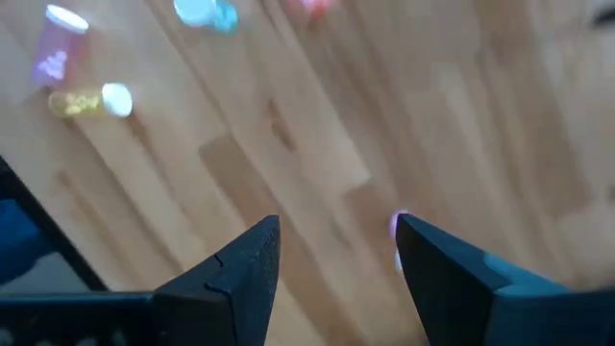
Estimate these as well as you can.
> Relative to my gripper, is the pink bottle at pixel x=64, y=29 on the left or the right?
Pretty sure it's left.
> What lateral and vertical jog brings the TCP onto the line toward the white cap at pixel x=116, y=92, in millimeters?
That's 188 millimetres left and 27 millimetres up.
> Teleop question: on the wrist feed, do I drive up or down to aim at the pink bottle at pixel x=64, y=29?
Up, as the camera sees it.
